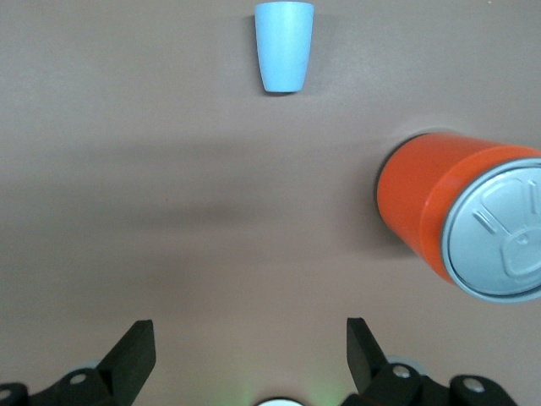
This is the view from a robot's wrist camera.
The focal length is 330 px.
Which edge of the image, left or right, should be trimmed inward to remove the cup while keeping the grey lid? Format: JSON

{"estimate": "left"}

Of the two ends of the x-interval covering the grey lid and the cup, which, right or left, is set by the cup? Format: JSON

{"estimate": "left"}

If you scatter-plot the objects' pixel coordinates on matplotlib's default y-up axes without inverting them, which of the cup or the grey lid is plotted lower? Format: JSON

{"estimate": "the cup"}

